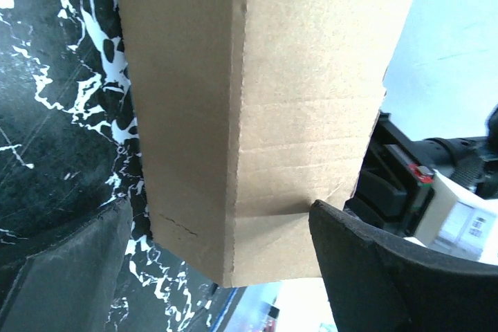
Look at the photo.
If the end effector travels 3 centimetres straight along where it's pointed, does it stop short of the cardboard at (256, 72)? Reply YES or NO.
NO
Does the cardboard at (256, 72) appear on the right-hand side relative to the gripper? Reply YES or NO.
YES
